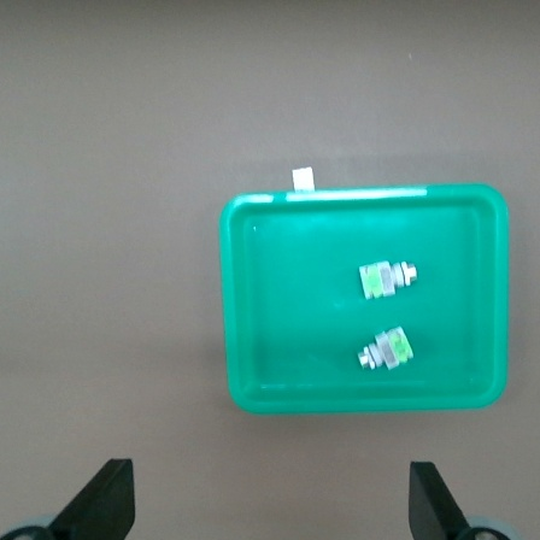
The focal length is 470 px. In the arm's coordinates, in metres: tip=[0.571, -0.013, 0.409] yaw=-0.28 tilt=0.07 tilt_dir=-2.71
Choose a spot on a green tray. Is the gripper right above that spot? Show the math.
Green tray: at (300, 320)
Spot straight below the gripper: (311, 300)
Gap right in the image ≈ -0.014 m
Gap up in the image ≈ -0.024 m
Image right, in the arm's axes = (cos(yaw), sin(yaw)) = (cos(-0.28), sin(-0.28)) = (0.961, -0.276)
Image up, in the arm's axes = (-sin(yaw), cos(yaw)) = (0.276, 0.961)
Move = gap right × image right + gap up × image up = -0.014 × (0.961, -0.276) + (-0.024) × (0.276, 0.961) = (-0.020, -0.019) m
New position = tip + move = (0.571, -0.013) + (-0.020, -0.019) = (0.551, -0.032) m
Length of the move = √((-0.020)² + (-0.019)²) = 0.028 m
Lined up (within 0.02 m)? 0.028 ≥ 0.02, so no
